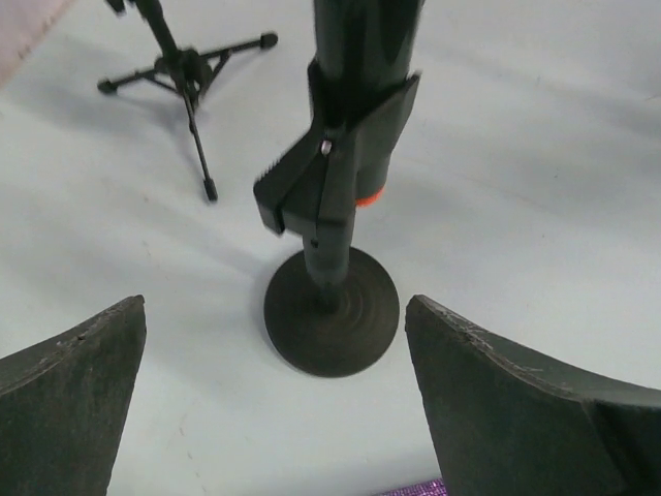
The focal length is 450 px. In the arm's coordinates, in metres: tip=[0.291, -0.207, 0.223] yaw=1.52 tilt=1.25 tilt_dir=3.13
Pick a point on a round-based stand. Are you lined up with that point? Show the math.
Round-based stand: at (333, 343)
Spot straight below the gripper: (314, 372)
Error right in the picture ≈ 0.016 m
Error up in the picture ≈ 0.021 m
Picture right, in the arm's axes = (cos(yaw), sin(yaw)) = (cos(1.52), sin(1.52)) = (0.051, 0.999)
Picture up, in the arm's axes = (-sin(yaw), cos(yaw)) = (-0.999, 0.051)
Move = error right · picture right + error up · picture up = 0.016 · (0.051, 0.999) + 0.021 · (-0.999, 0.051) = (-0.020, 0.017) m
Goal = tip + move = (0.291, -0.207) + (-0.020, 0.017) = (0.271, -0.190) m
Length of the move = √((-0.020)² + 0.017²) = 0.026 m
Lined up (within 0.02 m)? 0.026 ≥ 0.02, so no
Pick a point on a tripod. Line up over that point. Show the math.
Tripod: at (181, 64)
Spot straight below the gripper: (314, 372)
Error right in the picture ≈ -0.105 m
Error up in the picture ≈ 0.260 m
Picture right, in the arm's axes = (cos(yaw), sin(yaw)) = (cos(1.52), sin(1.52)) = (0.051, 0.999)
Picture up, in the arm's axes = (-sin(yaw), cos(yaw)) = (-0.999, 0.051)
Move = error right · picture right + error up · picture up = -0.105 · (0.051, 0.999) + 0.260 · (-0.999, 0.051) = (-0.265, -0.092) m
Goal = tip + move = (0.291, -0.207) + (-0.265, -0.092) = (0.026, -0.299) m
Length of the move = √((-0.265)² + (-0.092)²) = 0.281 m
Lined up to begin with (within 0.02 m)? 0.281 ≥ 0.02, so no
